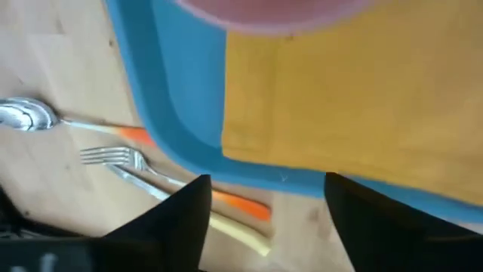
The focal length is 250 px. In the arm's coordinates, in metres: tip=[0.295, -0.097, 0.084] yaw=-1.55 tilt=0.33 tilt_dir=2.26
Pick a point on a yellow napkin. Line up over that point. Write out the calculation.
Yellow napkin: pixel (355, 98)
Where the gripper would land: (287, 105)
Error right in the picture ≈ 0.044 m
Error up in the picture ≈ 0.010 m
Picture right, in the arm's axes = (cos(yaw), sin(yaw)) = (cos(-1.55), sin(-1.55)) = (0.021, -1.000)
Picture up, in the arm's axes = (-sin(yaw), cos(yaw)) = (1.000, 0.021)
Move = error right × picture right + error up × picture up = 0.044 × (0.021, -1.000) + 0.010 × (1.000, 0.021) = (0.011, -0.044) m
New position = tip + move = (0.295, -0.097) + (0.011, -0.044) = (0.306, -0.141) m
Distance to move = √(0.011² + (-0.044)²) = 0.045 m
Lined up before moving (within 0.02 m)? 0.045 ≥ 0.02, so no
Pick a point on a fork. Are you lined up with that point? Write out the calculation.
Fork: pixel (123, 156)
Where the gripper would land: (287, 105)
Error right in the picture ≈ -0.185 m
Error up in the picture ≈ -0.091 m
Picture right, in the arm's axes = (cos(yaw), sin(yaw)) = (cos(-1.55), sin(-1.55)) = (0.021, -1.000)
Picture up, in the arm's axes = (-sin(yaw), cos(yaw)) = (1.000, 0.021)
Move = error right × picture right + error up × picture up = -0.185 × (0.021, -1.000) + (-0.091) × (1.000, 0.021) = (-0.095, 0.183) m
New position = tip + move = (0.295, -0.097) + (-0.095, 0.183) = (0.200, 0.086) m
Distance to move = √((-0.095)² + 0.183²) = 0.206 m
Lined up (within 0.02 m)? 0.206 ≥ 0.02, so no
